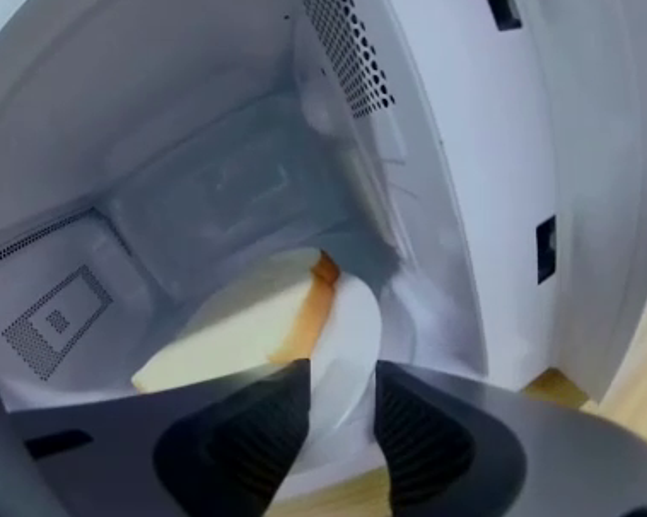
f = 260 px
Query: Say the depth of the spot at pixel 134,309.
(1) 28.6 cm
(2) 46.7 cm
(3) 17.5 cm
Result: (1)
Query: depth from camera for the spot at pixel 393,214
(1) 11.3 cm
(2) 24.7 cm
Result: (1)
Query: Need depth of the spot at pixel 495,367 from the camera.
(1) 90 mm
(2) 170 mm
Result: (1)
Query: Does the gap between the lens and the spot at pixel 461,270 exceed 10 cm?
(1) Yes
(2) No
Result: (2)
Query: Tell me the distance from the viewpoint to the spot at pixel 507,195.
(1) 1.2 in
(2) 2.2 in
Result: (2)
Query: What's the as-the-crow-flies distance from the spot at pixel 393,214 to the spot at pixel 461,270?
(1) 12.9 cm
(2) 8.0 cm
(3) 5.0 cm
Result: (3)
